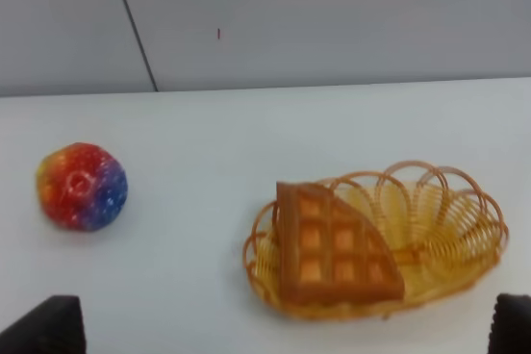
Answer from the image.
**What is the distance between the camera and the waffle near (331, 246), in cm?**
37.8

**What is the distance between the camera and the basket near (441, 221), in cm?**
43.6

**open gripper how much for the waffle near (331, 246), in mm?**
68

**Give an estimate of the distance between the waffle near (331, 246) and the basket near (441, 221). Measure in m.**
0.105

